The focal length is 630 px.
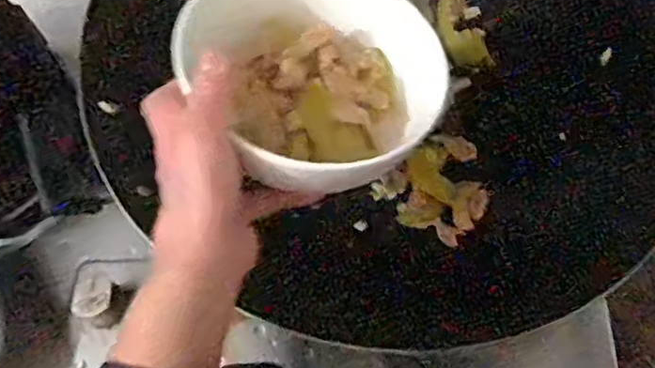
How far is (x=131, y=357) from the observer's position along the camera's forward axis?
302 mm

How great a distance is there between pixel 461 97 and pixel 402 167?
0.375 feet

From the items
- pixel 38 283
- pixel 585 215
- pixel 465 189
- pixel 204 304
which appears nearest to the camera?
pixel 204 304

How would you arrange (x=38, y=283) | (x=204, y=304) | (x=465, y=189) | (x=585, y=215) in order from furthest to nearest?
(x=38, y=283) → (x=585, y=215) → (x=465, y=189) → (x=204, y=304)

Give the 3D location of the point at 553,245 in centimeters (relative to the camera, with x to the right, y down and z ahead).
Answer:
(21.2, 5.8, 57.2)

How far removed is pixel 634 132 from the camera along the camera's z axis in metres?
0.54

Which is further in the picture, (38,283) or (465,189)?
(38,283)

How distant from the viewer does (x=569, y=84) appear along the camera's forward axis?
567mm

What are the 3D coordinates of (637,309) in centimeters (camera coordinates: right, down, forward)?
(28.2, 11.5, 55.1)

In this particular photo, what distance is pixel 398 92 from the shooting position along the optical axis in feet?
1.39

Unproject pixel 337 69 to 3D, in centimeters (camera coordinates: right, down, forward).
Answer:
(0.8, -7.6, 42.2)

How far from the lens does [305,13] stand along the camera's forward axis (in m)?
0.41

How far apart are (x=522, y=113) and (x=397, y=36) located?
0.23m

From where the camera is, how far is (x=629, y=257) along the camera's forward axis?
1.795ft

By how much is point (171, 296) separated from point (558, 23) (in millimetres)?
432

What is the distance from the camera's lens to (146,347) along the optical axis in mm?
305

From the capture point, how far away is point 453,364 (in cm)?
55.7

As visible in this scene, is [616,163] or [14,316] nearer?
[616,163]

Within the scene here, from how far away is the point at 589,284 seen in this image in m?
0.56

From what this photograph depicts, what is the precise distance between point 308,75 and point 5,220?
34.2 cm

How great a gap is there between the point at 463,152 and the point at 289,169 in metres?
0.24

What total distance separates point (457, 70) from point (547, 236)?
0.586 ft
